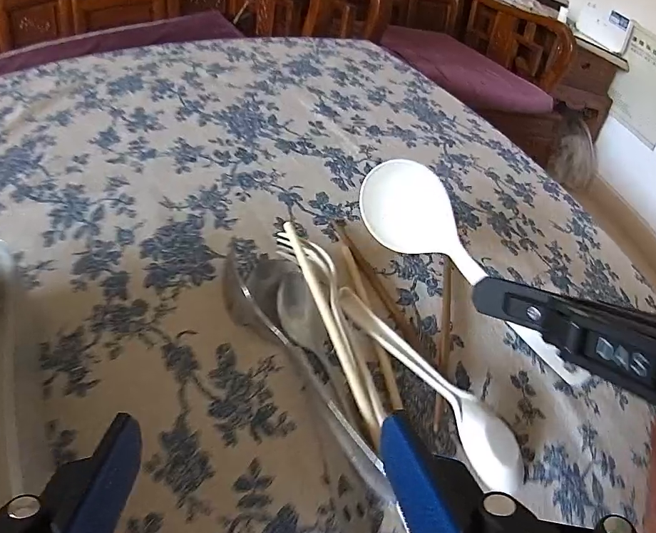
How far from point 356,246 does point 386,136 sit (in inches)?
7.19

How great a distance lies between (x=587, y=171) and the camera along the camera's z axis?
5.108 feet

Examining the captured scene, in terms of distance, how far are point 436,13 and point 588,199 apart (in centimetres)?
96.4

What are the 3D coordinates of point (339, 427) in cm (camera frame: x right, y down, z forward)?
(0.7, 8.1, 21.1)

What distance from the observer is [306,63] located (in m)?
0.57

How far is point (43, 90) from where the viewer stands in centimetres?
42.5

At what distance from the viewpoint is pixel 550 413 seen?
24.1cm

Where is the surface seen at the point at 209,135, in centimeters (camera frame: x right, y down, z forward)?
(-10.6, -12.3, 38.4)

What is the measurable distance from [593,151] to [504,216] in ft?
5.06

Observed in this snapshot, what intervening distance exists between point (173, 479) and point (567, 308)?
0.18 metres

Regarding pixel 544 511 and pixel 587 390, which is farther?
pixel 587 390

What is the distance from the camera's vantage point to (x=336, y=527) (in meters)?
0.17

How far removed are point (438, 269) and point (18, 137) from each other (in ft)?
1.34

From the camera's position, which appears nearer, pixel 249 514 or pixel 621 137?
pixel 249 514

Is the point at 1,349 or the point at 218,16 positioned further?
the point at 218,16

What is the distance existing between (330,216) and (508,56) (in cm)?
125.5

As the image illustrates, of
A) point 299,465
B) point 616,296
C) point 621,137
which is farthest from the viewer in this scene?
point 621,137

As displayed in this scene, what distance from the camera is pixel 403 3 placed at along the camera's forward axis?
4.272 ft

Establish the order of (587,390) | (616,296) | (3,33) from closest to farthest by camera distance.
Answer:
1. (587,390)
2. (616,296)
3. (3,33)

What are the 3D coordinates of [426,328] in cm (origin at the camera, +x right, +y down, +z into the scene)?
(6.2, 3.7, 26.9)

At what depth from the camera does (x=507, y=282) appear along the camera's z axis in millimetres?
203

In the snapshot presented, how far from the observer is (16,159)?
12.64 inches

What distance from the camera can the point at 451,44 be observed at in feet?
3.99
